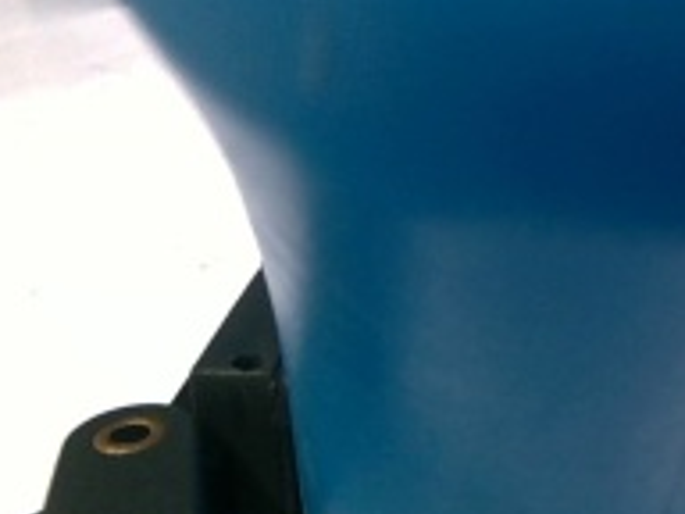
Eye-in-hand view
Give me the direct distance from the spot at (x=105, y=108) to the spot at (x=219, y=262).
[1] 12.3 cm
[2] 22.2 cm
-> [1]
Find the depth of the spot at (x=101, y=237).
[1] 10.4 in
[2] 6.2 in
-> [1]
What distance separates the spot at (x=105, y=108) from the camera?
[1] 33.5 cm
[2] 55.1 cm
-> [1]
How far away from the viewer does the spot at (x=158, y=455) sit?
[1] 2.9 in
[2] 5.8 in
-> [1]
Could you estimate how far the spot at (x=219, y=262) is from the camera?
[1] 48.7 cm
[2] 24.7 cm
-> [2]
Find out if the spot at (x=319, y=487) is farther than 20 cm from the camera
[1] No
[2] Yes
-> [1]
